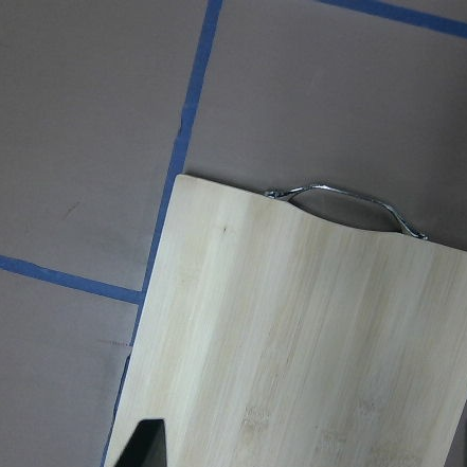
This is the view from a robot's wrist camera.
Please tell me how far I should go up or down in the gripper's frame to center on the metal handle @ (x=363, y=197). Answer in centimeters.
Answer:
The TCP, moving up or down in the tool frame to center on the metal handle @ (x=363, y=197), needs to go 7.7 cm up.
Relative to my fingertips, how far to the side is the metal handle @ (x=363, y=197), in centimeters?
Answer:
5.0 cm to the right to line up with the metal handle @ (x=363, y=197).
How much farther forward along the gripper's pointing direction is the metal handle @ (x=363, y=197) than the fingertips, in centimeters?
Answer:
Looks like 19.8 cm.
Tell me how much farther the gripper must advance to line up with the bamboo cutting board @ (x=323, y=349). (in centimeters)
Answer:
Around 18.6 cm forward.
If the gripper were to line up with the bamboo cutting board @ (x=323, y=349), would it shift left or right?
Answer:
Confirmed: right.
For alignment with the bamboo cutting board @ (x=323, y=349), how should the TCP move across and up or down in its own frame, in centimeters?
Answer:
Aligning the claw with the bamboo cutting board @ (x=323, y=349) in the gripper frame takes 2.2 cm to the right and 3.0 cm down.
